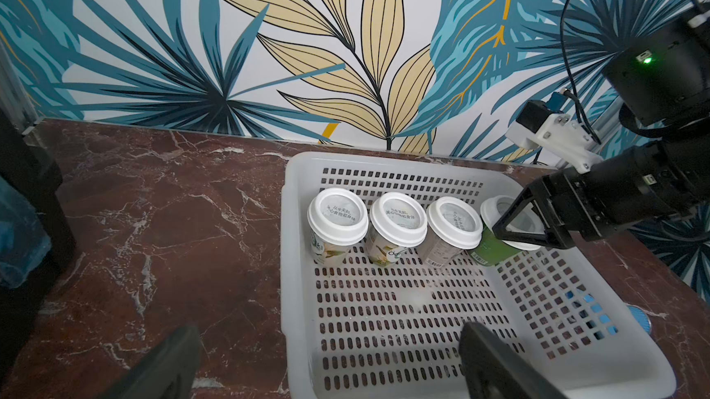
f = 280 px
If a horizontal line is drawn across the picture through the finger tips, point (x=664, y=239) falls above it.
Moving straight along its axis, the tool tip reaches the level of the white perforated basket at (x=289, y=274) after 107 mm.
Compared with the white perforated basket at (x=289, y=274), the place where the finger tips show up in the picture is lower.
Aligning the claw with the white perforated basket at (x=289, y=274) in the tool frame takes 32 mm left and 81 mm down.
